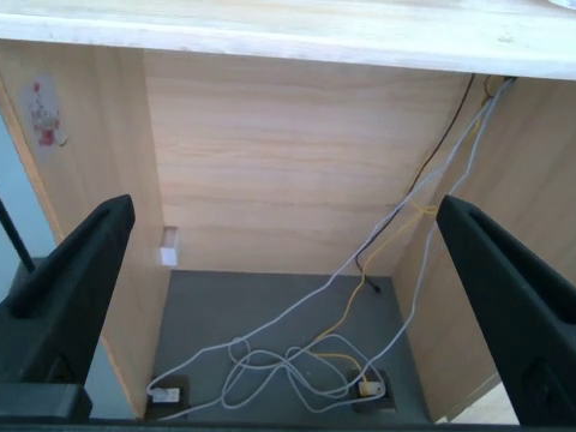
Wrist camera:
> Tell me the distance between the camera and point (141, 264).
The image puts point (141, 264) at a depth of 874 mm.
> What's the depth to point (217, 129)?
Seen from the camera, point (217, 129) lies at a depth of 930 mm.
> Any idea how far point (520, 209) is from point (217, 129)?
Going straight from point (520, 209) to point (217, 129) covers 651 mm.
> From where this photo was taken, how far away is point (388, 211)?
The camera is separated from point (388, 211) by 1156 mm.
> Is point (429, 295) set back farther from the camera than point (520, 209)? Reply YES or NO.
YES
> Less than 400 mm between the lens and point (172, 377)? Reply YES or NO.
NO
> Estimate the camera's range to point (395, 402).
The estimated depth of point (395, 402) from the camera is 1110 mm.
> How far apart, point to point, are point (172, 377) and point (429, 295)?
Between point (172, 377) and point (429, 295), the distance is 730 mm.
